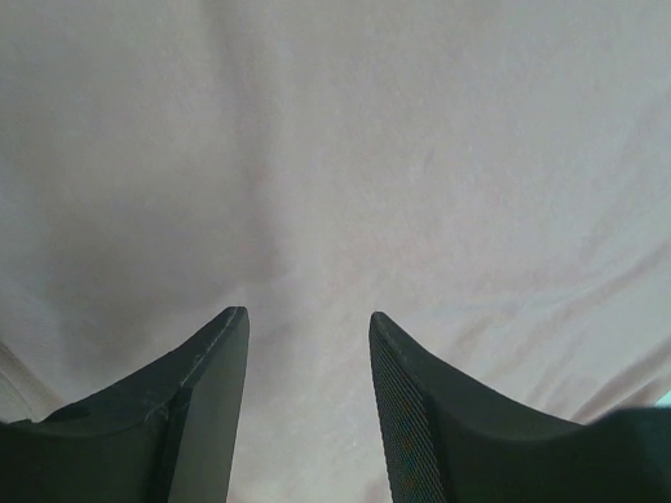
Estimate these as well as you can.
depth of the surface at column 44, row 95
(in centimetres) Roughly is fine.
13 cm.

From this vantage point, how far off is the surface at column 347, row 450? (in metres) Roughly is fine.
0.24 m.

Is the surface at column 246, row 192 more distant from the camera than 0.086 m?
Yes.

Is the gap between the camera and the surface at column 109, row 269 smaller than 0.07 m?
No.

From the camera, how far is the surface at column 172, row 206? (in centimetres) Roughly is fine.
16 cm.

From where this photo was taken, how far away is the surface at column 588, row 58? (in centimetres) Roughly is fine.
20 cm.

